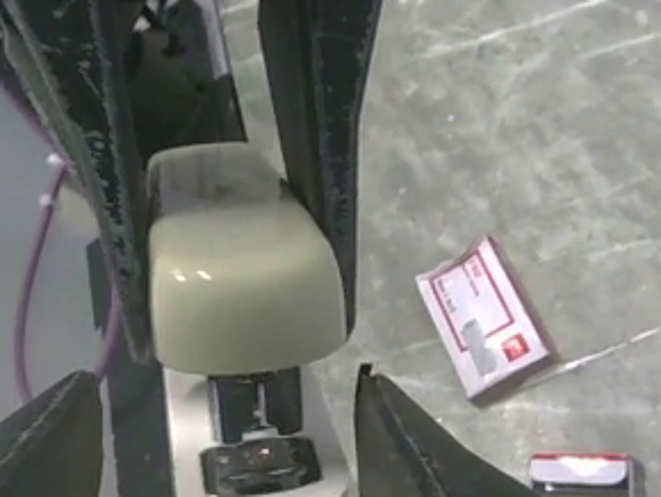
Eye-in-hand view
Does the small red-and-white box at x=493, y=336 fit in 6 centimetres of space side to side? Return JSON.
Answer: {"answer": true}
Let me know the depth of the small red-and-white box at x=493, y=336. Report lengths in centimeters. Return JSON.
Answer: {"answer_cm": 38.6}
